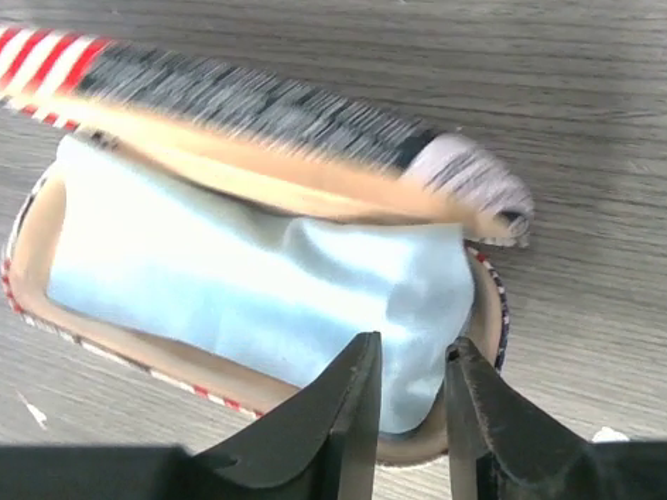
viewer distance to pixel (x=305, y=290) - 16.1 centimeters.
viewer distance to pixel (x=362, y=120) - 11.9 centimeters.
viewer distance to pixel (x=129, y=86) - 12.4 centimeters.
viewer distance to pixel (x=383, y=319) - 15.0 centimeters.
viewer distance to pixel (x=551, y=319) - 15.8 centimeters.
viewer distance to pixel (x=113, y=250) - 18.5 centimeters.
